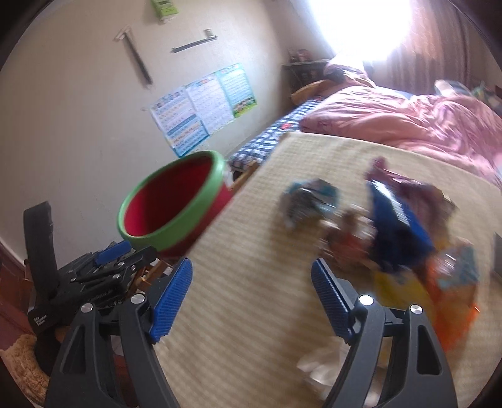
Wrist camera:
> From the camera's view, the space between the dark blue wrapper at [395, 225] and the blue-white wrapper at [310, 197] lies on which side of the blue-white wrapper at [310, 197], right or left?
right
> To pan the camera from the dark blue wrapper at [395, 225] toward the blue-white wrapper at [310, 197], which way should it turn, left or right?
left
